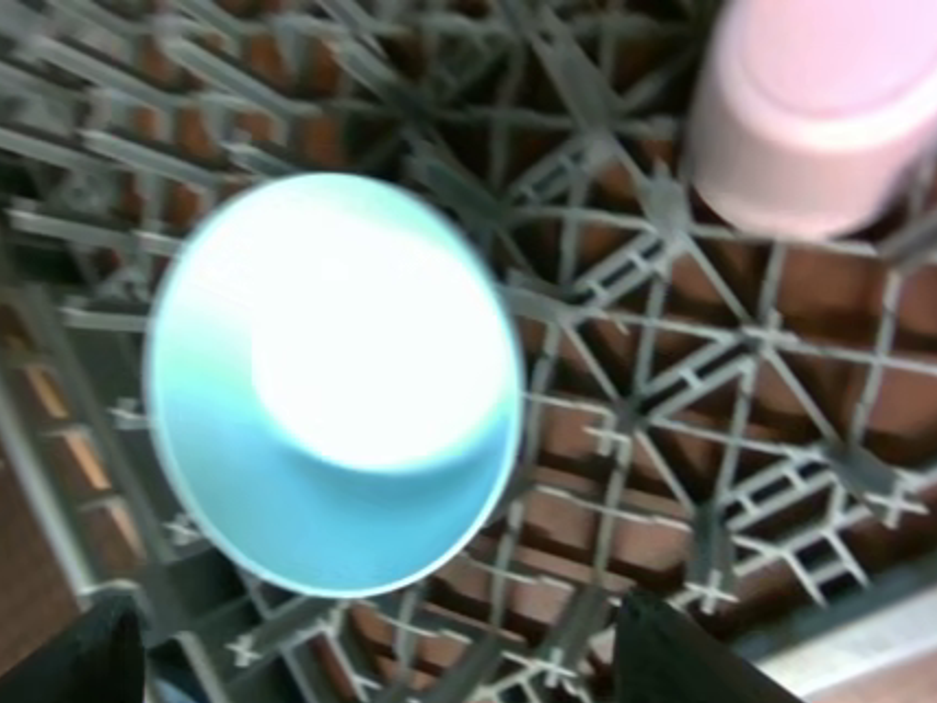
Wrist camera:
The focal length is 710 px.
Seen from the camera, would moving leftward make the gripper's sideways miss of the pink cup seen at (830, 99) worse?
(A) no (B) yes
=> B
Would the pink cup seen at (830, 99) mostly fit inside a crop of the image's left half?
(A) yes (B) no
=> B
